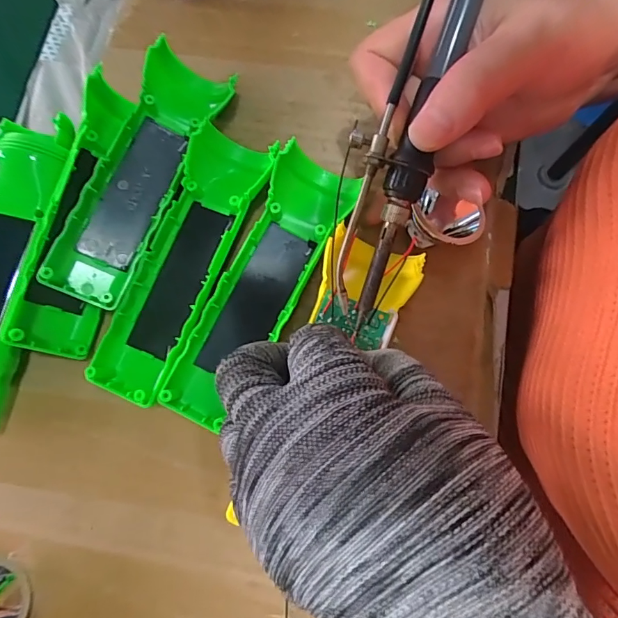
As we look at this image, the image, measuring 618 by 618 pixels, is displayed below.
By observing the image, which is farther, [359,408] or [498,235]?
[498,235]

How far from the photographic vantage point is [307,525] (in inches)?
4.96

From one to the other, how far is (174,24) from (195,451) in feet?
0.961

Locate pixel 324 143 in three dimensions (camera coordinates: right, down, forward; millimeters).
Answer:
(10, -106, 278)

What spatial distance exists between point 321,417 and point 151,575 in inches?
6.50

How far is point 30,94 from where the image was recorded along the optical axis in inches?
12.08

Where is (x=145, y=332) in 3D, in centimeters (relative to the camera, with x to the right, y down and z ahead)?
(-9.5, 1.4, 25.1)

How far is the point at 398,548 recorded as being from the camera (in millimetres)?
119

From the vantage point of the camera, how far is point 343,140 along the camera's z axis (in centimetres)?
27.9

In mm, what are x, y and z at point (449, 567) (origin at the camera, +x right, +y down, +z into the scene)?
(38, 70, 117)

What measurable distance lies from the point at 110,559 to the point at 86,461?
52mm

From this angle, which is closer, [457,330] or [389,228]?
[389,228]

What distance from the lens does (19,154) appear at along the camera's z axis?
0.243m

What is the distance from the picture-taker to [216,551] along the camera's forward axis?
8.89 inches

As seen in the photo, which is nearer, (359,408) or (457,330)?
(359,408)

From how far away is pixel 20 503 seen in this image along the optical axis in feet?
0.767

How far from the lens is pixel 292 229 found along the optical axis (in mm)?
253

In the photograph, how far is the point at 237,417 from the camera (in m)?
0.154

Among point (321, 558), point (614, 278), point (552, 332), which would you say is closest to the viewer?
point (321, 558)

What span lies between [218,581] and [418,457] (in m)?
0.160

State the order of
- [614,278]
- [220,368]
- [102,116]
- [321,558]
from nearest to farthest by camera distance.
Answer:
[321,558]
[220,368]
[614,278]
[102,116]

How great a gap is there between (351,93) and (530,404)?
0.708ft

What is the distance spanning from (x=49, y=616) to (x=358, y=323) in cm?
21.9
